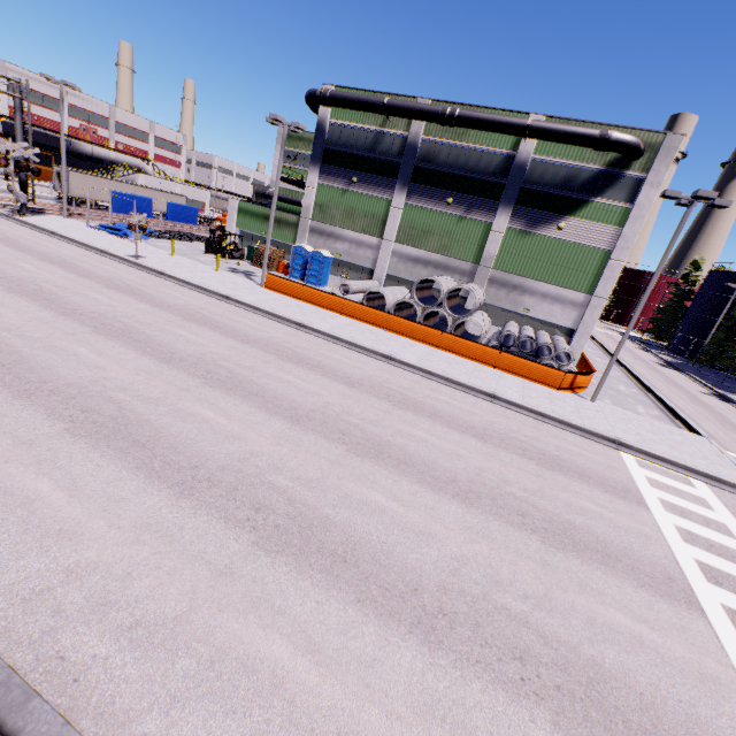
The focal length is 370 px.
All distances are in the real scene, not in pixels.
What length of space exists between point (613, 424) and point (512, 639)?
13630 millimetres

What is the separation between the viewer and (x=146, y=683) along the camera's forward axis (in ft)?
14.0

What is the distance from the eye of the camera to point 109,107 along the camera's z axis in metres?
66.7

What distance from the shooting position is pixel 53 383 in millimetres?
9258

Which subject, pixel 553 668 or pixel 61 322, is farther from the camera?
pixel 61 322

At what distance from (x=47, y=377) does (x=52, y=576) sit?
638cm

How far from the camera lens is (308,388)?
12.7m

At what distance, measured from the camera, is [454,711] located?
4.78 m

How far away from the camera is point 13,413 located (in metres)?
7.89

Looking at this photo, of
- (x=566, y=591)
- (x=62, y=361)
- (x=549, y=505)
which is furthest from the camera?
(x=62, y=361)

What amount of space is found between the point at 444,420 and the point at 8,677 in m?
11.3

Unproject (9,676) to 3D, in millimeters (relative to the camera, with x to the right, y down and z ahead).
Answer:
(-3871, 3337, 3977)

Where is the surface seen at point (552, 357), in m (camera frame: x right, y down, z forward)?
(11.65, -0.69, 23.23)

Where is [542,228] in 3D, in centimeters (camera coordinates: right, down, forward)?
(1221, -979, 2578)

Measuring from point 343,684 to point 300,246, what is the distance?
30.5 m

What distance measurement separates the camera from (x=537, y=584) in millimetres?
7090

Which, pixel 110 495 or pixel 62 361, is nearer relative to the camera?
pixel 110 495

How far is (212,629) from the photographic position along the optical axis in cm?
496

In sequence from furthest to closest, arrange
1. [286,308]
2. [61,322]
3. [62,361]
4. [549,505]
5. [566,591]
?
[286,308]
[61,322]
[62,361]
[549,505]
[566,591]

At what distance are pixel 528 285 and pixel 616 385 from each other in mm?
9282

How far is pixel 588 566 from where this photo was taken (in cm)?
791

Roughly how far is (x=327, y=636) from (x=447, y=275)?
2704 centimetres

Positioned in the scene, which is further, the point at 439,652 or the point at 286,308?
the point at 286,308
